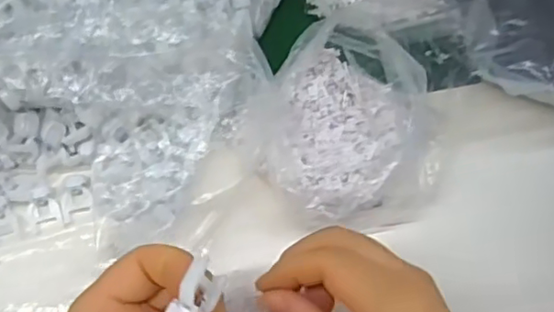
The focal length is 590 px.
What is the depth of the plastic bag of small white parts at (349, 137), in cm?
35.9
